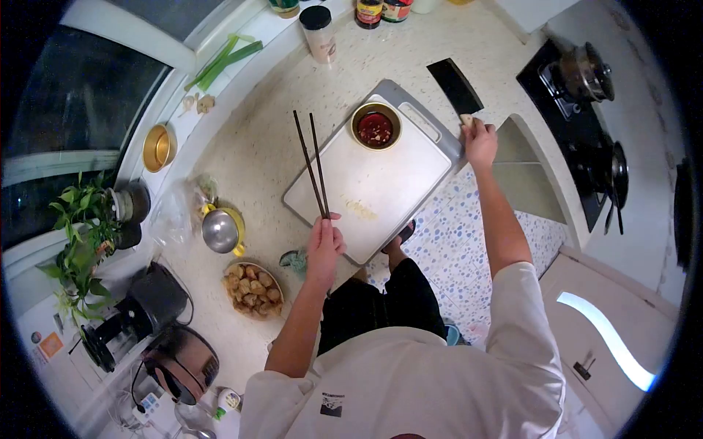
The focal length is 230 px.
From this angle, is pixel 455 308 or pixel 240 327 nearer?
pixel 240 327

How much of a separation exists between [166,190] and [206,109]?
26.5 cm

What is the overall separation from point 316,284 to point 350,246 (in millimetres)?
184

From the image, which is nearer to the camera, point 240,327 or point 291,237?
point 291,237

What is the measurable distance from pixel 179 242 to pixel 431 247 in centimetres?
135.7

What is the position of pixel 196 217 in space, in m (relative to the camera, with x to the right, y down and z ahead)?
(-0.422, 0.007, 0.544)

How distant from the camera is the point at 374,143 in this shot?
0.528 metres

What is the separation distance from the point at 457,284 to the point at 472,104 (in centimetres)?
130.1

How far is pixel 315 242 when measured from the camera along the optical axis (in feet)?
1.417

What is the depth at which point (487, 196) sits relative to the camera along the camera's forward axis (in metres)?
0.417

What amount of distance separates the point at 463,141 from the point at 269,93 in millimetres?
534

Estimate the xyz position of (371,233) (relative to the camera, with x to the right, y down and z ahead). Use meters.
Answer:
(0.066, 0.049, 0.575)

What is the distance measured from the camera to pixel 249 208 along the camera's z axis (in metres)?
0.592

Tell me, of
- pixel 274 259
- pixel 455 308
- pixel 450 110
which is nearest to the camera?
pixel 450 110

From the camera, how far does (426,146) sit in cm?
53.9

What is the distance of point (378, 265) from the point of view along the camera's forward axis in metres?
1.441

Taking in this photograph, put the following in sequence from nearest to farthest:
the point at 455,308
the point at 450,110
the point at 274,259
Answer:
the point at 450,110 < the point at 274,259 < the point at 455,308

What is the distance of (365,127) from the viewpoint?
52.3 centimetres

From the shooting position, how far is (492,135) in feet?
1.451

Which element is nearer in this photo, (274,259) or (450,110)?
(450,110)

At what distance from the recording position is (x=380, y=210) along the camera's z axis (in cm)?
56.6

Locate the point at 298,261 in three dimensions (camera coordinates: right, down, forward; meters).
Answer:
(-0.121, 0.121, 0.563)

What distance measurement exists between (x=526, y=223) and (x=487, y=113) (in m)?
1.219
